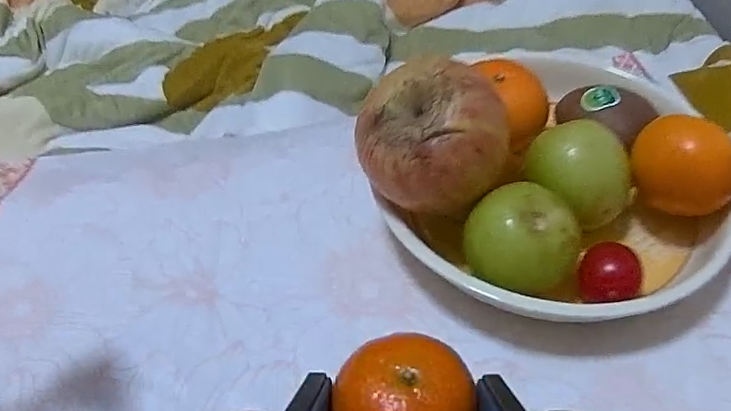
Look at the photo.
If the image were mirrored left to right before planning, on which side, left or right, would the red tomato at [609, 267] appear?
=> left
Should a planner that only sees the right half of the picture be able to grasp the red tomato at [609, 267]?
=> yes
